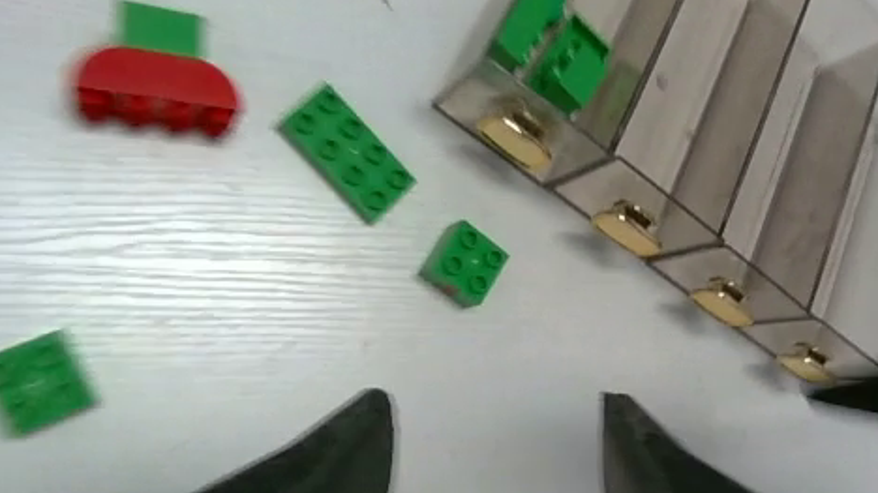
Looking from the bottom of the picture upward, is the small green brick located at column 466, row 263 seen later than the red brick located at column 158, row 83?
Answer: no
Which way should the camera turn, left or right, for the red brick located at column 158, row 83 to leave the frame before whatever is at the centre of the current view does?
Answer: right
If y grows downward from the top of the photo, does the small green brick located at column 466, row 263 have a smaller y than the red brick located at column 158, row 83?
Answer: no
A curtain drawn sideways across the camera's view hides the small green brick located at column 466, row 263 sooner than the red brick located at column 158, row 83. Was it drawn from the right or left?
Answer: right
